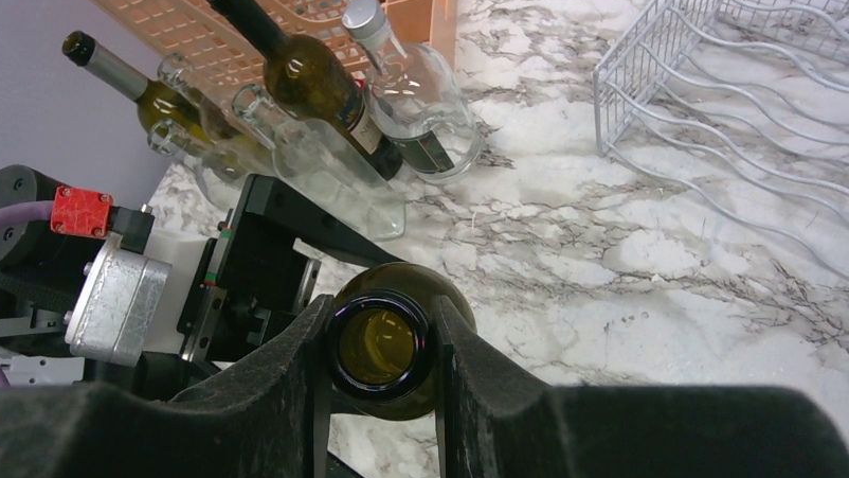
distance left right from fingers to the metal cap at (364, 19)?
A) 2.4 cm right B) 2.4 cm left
B
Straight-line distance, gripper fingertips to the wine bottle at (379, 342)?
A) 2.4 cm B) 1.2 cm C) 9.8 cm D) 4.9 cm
A
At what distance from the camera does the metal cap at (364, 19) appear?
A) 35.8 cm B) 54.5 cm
A
